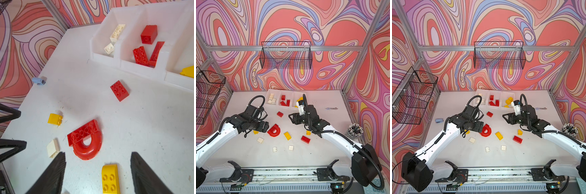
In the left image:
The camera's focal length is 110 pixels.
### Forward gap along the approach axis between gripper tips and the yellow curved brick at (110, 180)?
around 75 millimeters

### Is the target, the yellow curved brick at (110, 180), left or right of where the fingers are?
right

